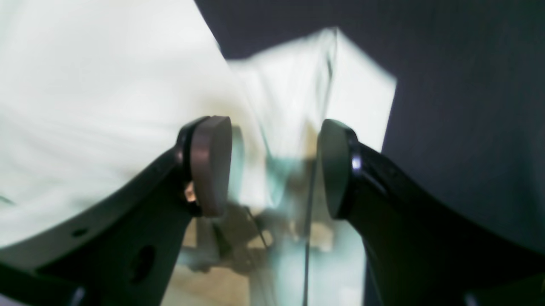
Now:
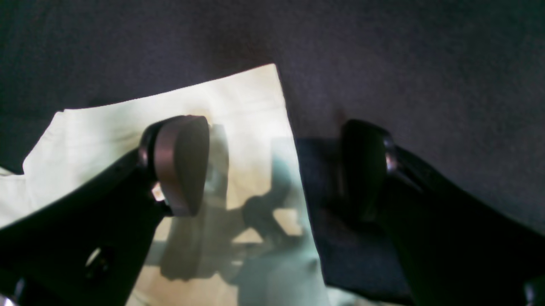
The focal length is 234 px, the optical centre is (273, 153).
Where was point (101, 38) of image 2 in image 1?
out of view
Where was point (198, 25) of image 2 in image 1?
out of view
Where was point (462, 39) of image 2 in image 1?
out of view
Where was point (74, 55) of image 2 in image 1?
out of view
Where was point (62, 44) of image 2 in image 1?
out of view
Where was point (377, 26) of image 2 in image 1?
out of view
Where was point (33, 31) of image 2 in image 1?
out of view
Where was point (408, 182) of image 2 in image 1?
on the gripper
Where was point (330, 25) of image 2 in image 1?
out of view
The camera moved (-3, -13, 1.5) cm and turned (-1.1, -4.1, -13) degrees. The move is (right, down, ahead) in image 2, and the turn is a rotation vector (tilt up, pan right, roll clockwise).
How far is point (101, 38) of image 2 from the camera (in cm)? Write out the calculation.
Match in image 1: out of view, so can't triangulate
Depth ≈ 13.7 cm
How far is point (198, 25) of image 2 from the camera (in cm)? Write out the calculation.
Match in image 1: out of view, so can't triangulate
Depth ≈ 12.7 cm
